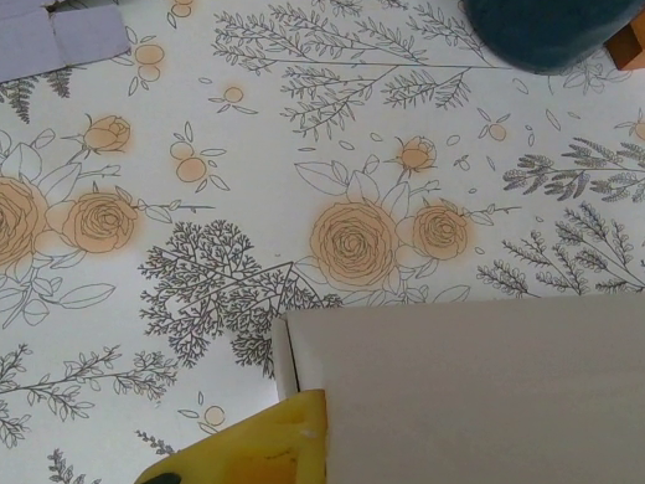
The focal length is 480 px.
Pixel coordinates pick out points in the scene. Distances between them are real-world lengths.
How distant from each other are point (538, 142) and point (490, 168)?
3.4cm

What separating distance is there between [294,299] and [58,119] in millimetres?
127

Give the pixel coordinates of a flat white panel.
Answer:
(517,413)

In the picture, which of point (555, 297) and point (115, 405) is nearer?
point (115, 405)

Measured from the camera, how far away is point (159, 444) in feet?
0.583

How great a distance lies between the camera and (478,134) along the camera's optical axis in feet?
0.795

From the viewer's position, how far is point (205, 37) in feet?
0.756

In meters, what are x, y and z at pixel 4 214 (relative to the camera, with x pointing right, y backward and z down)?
(-0.127, -0.191, -0.011)

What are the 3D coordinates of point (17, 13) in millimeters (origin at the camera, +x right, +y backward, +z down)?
(-133, -210, -100)

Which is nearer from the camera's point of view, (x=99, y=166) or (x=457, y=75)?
(x=99, y=166)

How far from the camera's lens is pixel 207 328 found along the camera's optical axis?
0.193 m

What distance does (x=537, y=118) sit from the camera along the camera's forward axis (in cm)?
25.2

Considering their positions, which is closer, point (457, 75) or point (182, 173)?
point (182, 173)

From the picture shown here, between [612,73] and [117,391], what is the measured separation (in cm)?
29.9

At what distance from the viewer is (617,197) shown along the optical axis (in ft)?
0.808

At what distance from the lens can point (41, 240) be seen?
0.191m

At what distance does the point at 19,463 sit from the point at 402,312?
15.2 centimetres

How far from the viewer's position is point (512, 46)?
0.812 ft
